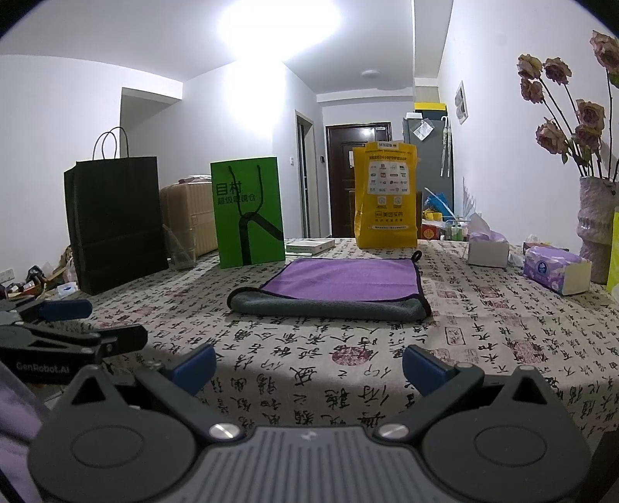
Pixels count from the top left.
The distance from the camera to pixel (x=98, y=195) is 0.5 meters.
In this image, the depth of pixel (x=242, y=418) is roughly 0.3 meters.
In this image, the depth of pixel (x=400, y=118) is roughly 4.3 meters.
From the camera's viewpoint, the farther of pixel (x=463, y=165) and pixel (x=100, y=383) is pixel (x=463, y=165).
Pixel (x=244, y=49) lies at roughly 2.5 meters from the camera.
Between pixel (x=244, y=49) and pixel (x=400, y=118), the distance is 2.9 meters.
